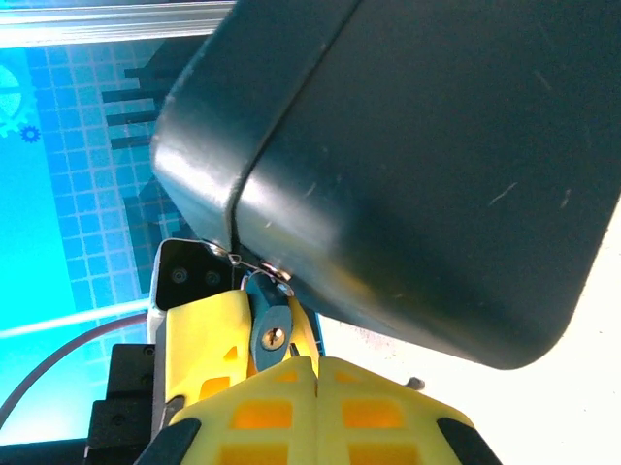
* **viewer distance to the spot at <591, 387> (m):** 0.149
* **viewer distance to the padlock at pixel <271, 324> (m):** 0.119
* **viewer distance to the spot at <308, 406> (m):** 0.068
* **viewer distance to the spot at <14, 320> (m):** 0.628
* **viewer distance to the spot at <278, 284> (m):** 0.126
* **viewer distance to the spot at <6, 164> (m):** 0.635
